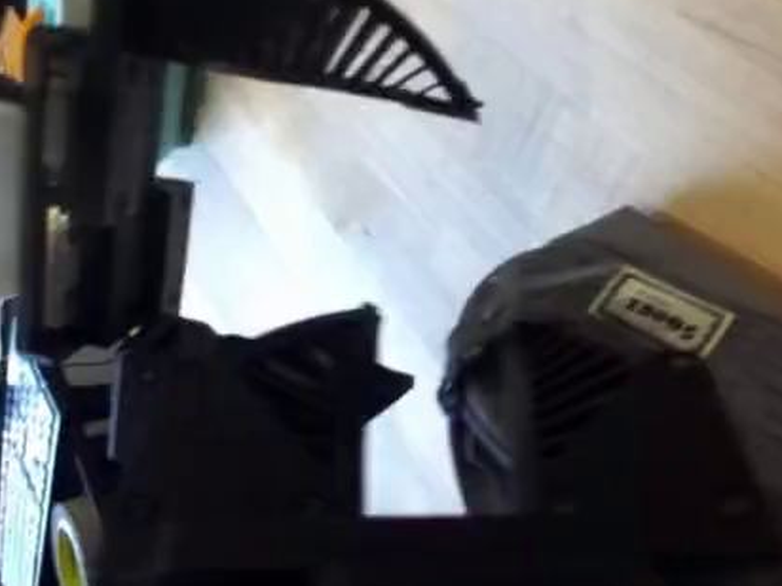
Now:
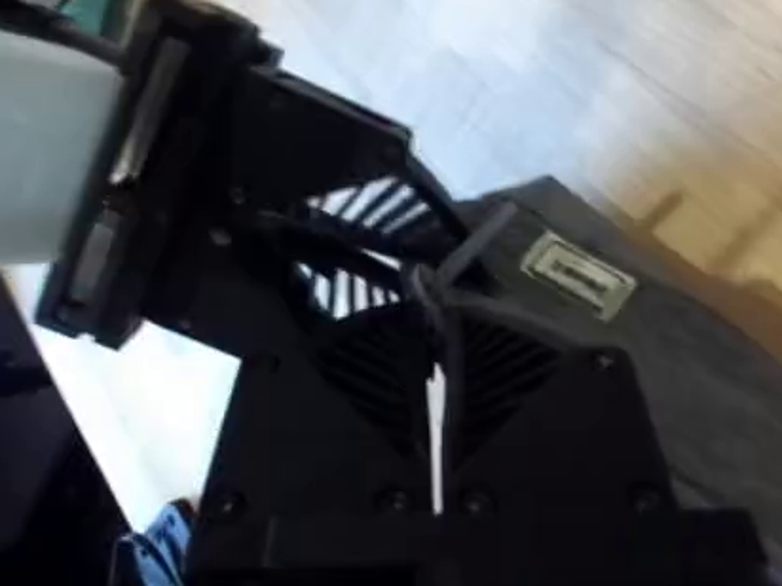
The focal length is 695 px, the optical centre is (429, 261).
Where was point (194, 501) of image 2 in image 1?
hidden
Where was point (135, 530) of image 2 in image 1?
out of view
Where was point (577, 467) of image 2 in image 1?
on the gripper
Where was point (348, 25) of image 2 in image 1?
hidden
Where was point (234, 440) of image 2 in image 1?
on the gripper
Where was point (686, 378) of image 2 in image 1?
out of view
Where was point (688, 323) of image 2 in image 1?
out of view
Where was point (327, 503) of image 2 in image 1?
on the gripper
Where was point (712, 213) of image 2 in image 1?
out of view
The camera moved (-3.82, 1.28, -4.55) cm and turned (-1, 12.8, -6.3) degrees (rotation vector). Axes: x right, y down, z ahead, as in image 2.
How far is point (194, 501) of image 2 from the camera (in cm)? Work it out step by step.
In image 1: hidden, so can't triangulate
Estimated depth ≈ 45.6 cm
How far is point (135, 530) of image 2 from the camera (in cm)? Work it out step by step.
In image 1: out of view, so can't triangulate
Estimated depth ≈ 49.1 cm
